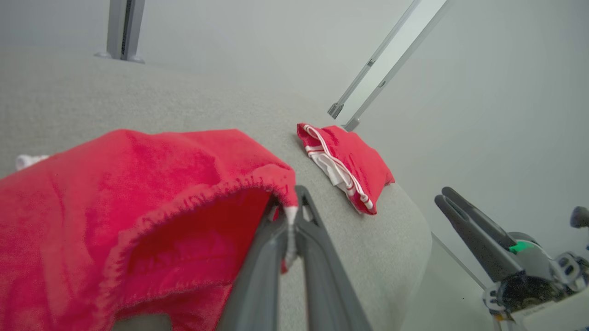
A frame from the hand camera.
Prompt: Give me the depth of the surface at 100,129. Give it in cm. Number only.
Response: 17.2

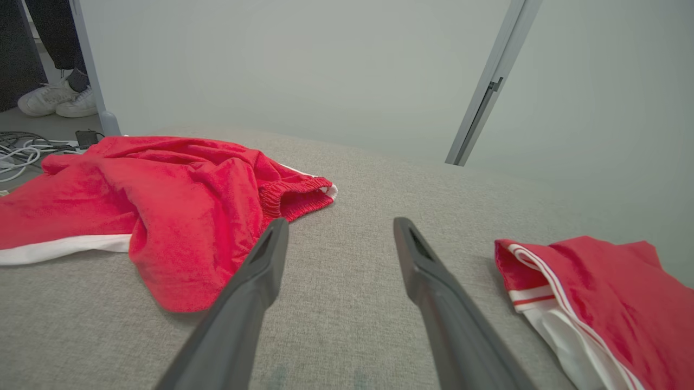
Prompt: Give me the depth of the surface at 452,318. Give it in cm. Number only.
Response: 6.6

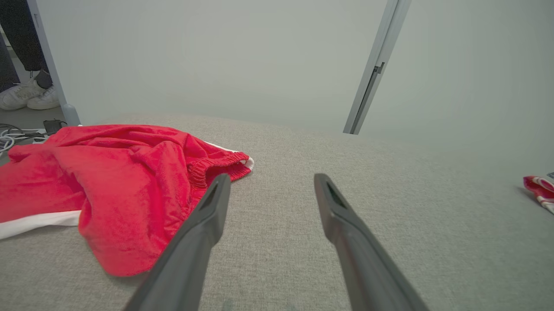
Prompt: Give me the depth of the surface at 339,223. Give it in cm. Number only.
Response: 7.7

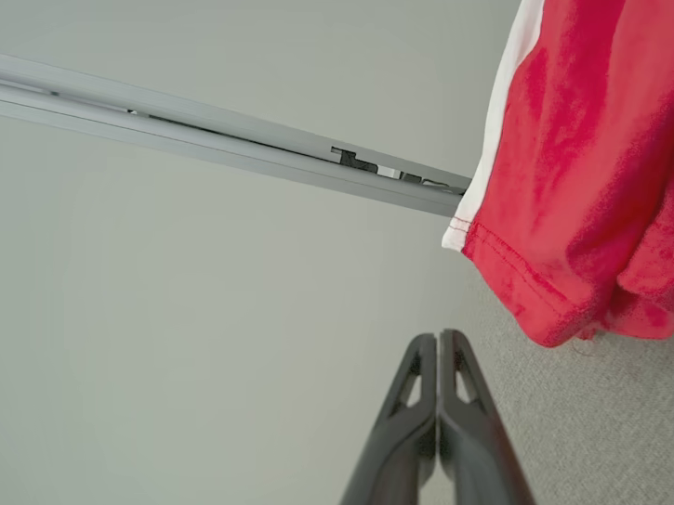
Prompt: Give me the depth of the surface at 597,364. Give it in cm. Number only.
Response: 19.9

